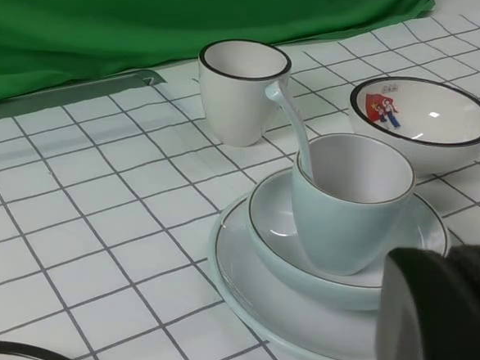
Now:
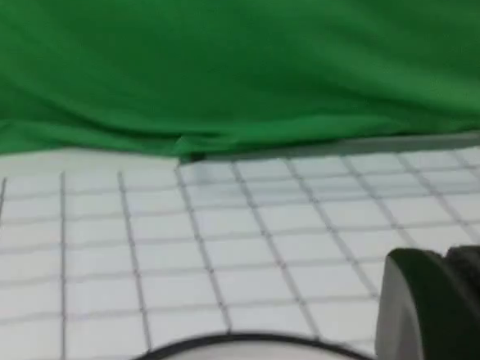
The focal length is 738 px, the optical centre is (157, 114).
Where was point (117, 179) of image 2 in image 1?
out of view
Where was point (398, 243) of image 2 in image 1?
[64, 205]
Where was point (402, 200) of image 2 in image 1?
[67, 157]
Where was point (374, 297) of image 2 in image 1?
[43, 272]
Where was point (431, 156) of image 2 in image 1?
[93, 104]
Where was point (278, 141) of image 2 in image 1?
out of view
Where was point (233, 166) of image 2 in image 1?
out of view
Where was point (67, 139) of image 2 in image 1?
out of view
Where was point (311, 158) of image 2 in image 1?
out of view
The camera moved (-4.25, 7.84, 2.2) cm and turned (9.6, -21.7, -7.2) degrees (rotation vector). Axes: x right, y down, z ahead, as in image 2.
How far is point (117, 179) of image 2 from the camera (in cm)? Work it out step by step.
Match in image 1: out of view, so can't triangulate
Depth ~ 60.9 cm
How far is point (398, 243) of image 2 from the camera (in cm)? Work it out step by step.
Match in image 1: (64, 205)
Lens distortion: small
Without the rotation = (64, 205) rotated by (-9.6, 21.7, 7.2) degrees = (330, 344)
Parallax in y = 344 - 243 = 101 px
Pixels from centre = 344 - 114 = 230 px
Depth = (focal length * move down - pixels from centre * move ahead) / parallax = (738 * 7.84 - 230 * 2.2) / 101 = (5785.92 - 506) / 101 = 5279.92 / 101 = 52.3 cm
